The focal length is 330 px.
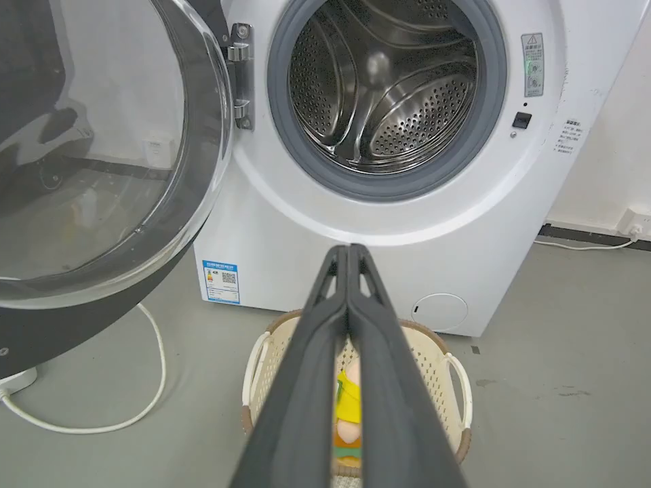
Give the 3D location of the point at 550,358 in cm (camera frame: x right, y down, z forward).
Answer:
(50.6, 26.1, 70.3)

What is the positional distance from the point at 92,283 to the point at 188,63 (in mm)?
219

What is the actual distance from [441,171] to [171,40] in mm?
393

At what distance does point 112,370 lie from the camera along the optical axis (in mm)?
621

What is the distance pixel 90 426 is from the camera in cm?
54.0

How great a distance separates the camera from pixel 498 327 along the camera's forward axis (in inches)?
30.35

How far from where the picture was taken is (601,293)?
0.897m

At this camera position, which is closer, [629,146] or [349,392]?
[349,392]

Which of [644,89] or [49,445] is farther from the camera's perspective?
[644,89]

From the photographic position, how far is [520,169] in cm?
48.5

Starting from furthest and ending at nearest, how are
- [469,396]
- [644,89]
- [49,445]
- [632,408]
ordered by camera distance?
[644,89]
[632,408]
[49,445]
[469,396]

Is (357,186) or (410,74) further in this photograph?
(410,74)

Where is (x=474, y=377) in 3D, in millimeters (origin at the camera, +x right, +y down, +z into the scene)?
(303, 274, 657)

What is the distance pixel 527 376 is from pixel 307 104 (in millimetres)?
803

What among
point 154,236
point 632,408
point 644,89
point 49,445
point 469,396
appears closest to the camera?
point 154,236

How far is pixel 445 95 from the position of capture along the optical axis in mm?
777

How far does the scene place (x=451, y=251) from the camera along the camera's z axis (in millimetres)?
575

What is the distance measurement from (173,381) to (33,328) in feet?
1.098

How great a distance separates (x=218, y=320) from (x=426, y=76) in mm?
732

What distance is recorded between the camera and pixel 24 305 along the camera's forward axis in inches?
9.55

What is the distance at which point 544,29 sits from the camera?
384mm

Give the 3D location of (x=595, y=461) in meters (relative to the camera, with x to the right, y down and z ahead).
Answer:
(0.470, 0.383, 0.526)

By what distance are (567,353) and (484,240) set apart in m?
0.421
